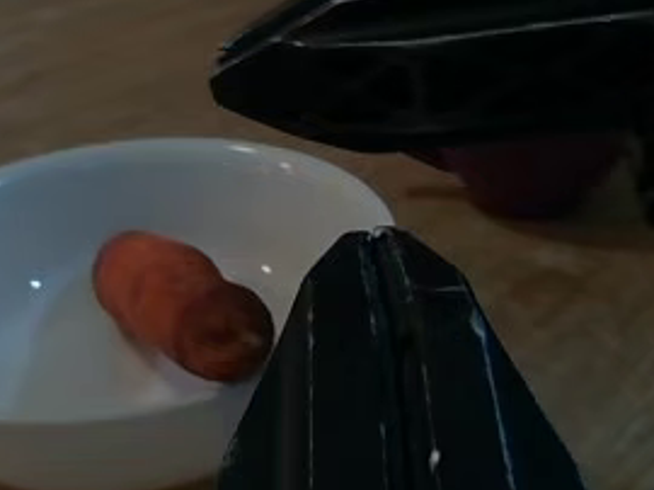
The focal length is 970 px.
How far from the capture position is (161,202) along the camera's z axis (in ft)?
1.10

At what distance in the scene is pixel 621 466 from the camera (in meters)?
0.27

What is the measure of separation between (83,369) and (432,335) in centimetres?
23.8

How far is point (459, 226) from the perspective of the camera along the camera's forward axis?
38.5 centimetres

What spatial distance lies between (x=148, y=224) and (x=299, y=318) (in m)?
0.25

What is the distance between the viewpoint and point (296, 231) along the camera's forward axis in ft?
1.03

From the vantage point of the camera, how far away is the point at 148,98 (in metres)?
0.54

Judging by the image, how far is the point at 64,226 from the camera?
1.070 feet

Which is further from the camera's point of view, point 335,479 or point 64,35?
point 64,35

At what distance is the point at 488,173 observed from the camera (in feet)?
1.23

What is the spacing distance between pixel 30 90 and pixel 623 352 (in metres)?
0.38

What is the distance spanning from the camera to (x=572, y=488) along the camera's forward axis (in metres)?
0.07

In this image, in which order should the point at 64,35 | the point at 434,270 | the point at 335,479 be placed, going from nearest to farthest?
1. the point at 335,479
2. the point at 434,270
3. the point at 64,35

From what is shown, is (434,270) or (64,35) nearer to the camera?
(434,270)

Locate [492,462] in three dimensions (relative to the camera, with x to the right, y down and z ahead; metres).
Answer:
(0.012, 0.016, 0.072)

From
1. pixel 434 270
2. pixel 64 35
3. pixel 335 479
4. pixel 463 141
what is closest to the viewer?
pixel 335 479

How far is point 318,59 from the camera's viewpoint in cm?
15.1

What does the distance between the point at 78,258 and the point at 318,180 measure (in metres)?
0.09

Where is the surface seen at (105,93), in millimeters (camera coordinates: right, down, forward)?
(-128, -87, 546)

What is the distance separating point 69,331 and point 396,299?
25.0 cm

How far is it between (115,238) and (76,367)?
42 mm

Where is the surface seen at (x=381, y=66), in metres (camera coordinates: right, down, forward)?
(0.008, -0.028, 0.148)
